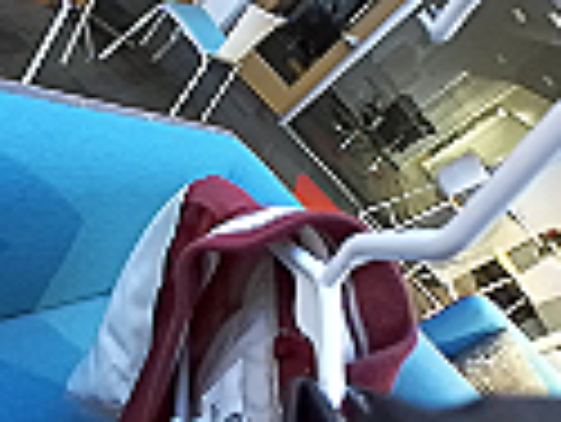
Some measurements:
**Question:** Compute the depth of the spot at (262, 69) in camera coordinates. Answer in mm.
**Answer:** Maybe 3629 mm.

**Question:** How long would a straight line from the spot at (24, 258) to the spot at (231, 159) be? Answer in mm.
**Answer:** The distance is about 365 mm.

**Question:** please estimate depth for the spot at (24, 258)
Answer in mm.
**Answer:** Around 482 mm.

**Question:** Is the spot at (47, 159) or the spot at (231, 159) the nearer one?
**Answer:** Looks like the spot at (47, 159).

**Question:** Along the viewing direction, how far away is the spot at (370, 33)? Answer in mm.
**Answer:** About 3468 mm.

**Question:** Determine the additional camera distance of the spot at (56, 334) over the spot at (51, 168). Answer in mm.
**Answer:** It's 167 mm deeper.

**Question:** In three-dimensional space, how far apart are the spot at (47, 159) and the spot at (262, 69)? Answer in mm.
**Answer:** Around 3430 mm, point to point.

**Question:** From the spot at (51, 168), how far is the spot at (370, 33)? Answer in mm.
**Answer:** 3504 mm

